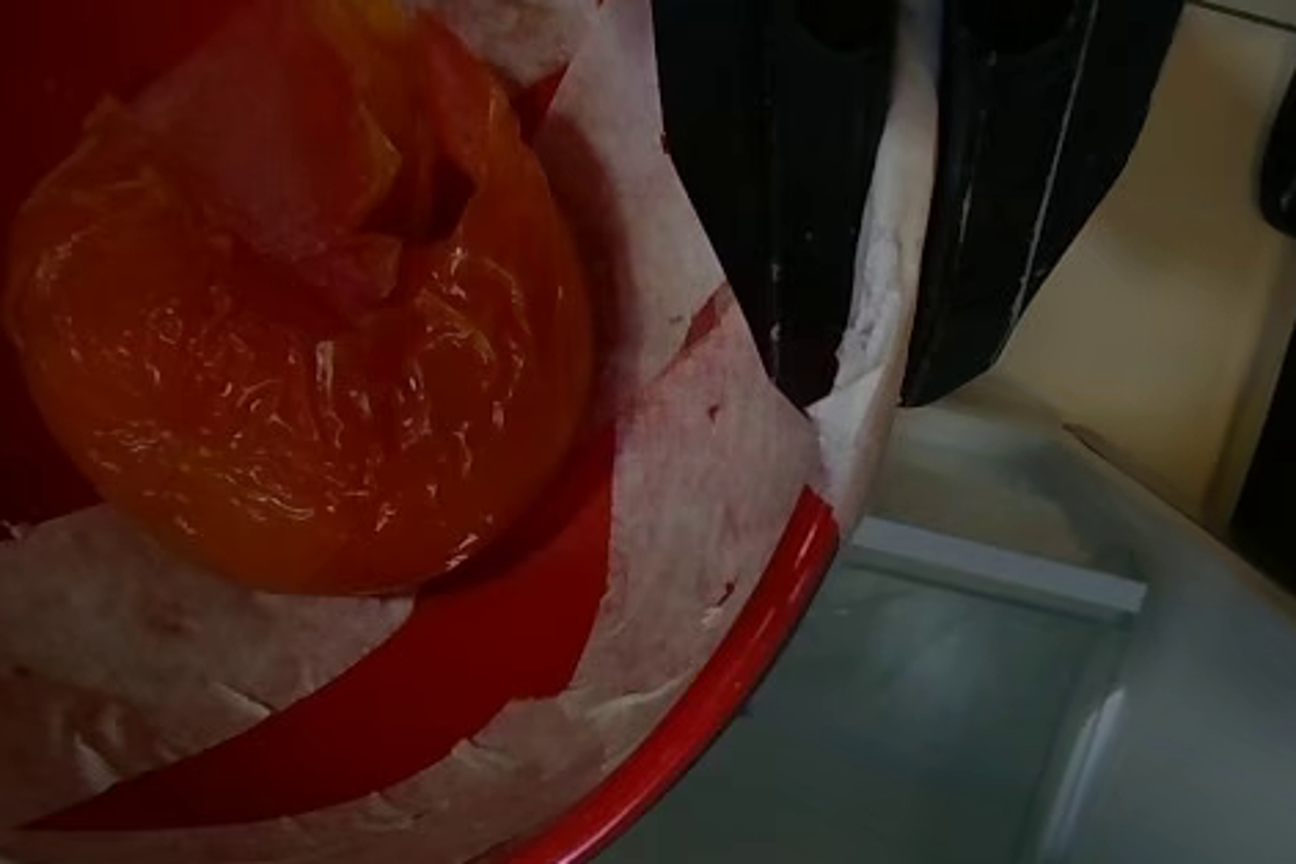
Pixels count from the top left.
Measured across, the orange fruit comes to 0.071 m.
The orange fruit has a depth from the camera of 0.138 m.
